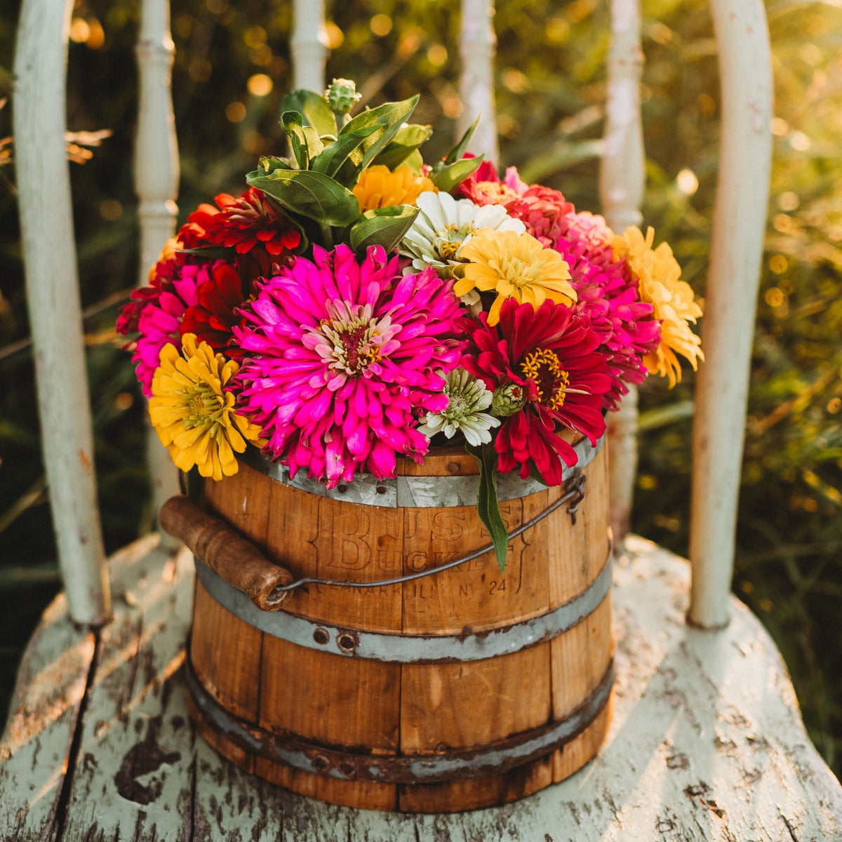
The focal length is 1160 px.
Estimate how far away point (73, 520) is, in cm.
68.6
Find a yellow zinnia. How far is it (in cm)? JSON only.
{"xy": [662, 300], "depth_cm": 55.9}
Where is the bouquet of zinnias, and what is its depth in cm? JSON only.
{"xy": [395, 311], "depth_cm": 50.2}
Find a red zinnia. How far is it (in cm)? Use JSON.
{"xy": [539, 382], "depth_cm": 51.0}
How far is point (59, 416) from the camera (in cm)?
66.8
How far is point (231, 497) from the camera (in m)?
0.58
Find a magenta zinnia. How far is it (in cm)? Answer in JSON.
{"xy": [346, 361], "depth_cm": 49.8}
